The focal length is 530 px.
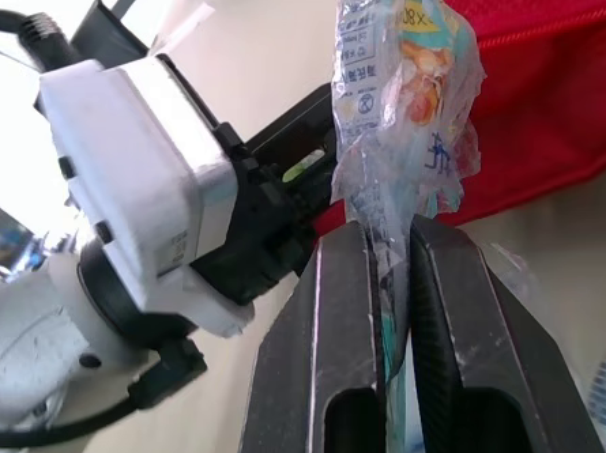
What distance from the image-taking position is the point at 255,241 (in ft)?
0.541

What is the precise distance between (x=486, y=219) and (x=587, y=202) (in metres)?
0.035

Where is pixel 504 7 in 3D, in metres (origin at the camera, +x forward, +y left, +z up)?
(0.194, -0.076, 0.083)

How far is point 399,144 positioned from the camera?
0.300 feet

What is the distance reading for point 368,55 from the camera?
99 millimetres

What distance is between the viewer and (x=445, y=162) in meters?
0.104

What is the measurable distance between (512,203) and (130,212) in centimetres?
12.1

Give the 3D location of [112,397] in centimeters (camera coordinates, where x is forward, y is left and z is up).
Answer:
(18.3, 6.4, -5.7)

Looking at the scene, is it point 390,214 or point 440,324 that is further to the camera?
point 390,214

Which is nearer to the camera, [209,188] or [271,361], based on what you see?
[271,361]

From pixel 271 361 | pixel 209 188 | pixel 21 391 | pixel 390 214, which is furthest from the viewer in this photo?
pixel 21 391

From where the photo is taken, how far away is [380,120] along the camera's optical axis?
0.311 ft

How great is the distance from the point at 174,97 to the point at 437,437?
9.9cm

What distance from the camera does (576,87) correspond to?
162 mm

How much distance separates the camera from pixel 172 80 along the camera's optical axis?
13.4cm

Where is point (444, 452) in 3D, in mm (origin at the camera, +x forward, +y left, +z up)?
(64, -17, -27)

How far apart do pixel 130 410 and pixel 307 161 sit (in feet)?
0.333

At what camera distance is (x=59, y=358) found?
0.170 metres

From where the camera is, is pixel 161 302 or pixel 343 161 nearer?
pixel 343 161

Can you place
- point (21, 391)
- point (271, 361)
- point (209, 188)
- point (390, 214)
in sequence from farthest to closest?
point (21, 391) → point (209, 188) → point (390, 214) → point (271, 361)

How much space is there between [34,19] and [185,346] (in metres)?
0.109

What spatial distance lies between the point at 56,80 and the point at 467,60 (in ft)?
0.287

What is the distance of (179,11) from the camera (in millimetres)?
690
